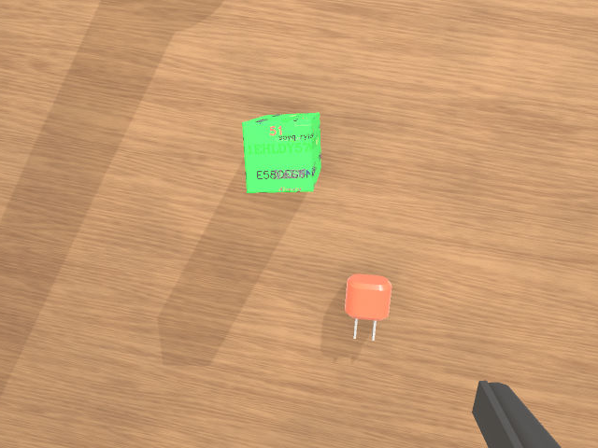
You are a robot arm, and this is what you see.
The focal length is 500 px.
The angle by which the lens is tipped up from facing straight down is 16°.
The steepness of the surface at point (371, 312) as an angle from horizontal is 0°.
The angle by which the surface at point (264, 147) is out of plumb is 90°.
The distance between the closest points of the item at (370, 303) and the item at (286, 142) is 3 inches.
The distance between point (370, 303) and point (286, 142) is 5 inches.
